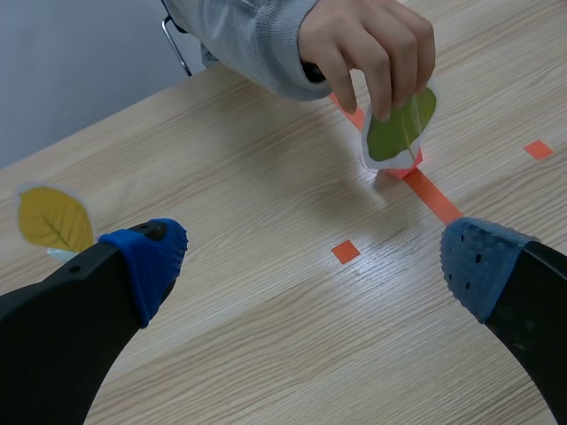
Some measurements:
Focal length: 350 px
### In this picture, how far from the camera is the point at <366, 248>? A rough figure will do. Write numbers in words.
thirteen inches

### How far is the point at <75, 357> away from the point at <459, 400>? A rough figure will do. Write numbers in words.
ten inches

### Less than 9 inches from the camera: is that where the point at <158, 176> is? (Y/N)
N

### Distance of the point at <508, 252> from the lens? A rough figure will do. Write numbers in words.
three inches

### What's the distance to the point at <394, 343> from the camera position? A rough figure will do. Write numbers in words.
eleven inches

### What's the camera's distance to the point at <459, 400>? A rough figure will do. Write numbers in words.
ten inches

